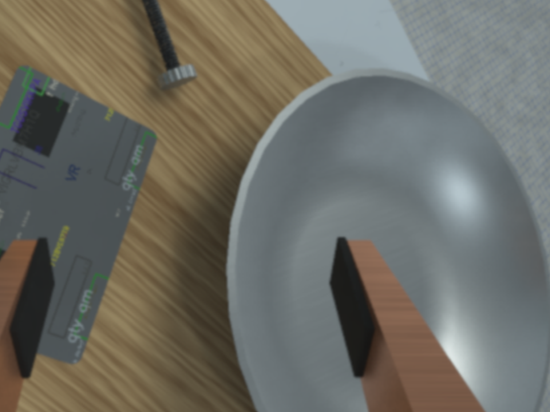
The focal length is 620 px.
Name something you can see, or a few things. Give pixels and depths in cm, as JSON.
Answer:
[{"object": "bowl", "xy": [430, 234], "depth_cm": 29.1}, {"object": "bolt", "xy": [162, 38], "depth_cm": 21.8}, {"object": "card", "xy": [43, 189], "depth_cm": 19.2}]

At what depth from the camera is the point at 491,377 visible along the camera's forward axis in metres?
0.280

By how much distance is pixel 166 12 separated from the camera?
23.1 cm

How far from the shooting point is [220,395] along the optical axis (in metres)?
0.221

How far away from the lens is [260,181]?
221 mm

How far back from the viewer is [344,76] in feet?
0.771

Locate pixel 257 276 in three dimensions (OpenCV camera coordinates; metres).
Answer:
(-0.007, 0.026, 0.228)

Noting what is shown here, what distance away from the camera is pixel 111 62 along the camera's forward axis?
21.5 cm

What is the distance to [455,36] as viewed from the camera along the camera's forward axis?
1.877 meters

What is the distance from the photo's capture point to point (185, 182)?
225 mm
